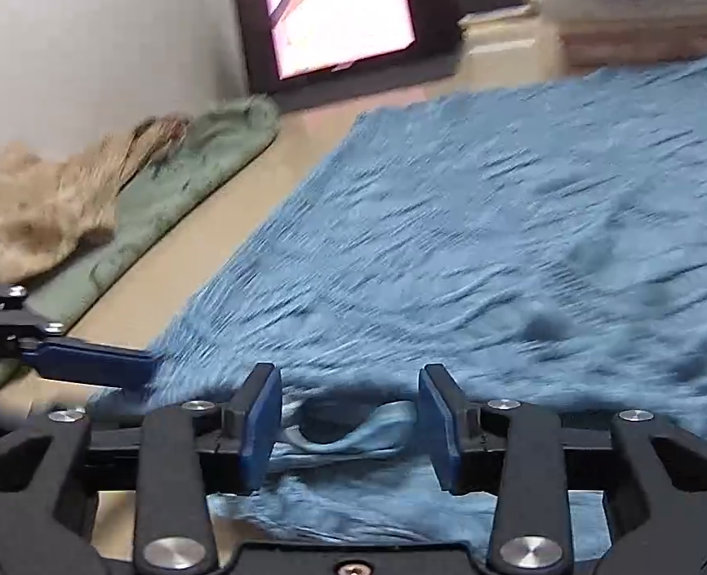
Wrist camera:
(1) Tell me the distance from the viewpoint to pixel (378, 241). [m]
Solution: Measured from the camera, pixel (378, 241) is 0.325 m away.
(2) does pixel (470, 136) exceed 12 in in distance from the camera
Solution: Yes.
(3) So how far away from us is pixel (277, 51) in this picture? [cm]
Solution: Seen from the camera, pixel (277, 51) lies at a depth of 74.8 cm.
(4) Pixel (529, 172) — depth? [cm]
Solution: Pixel (529, 172) sits 34.4 cm from the camera.
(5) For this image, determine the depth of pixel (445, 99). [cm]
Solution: Pixel (445, 99) appears at a camera distance of 49.9 cm.
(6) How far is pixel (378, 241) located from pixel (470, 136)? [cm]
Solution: The segment joining pixel (378, 241) and pixel (470, 136) has a length of 14.5 cm.
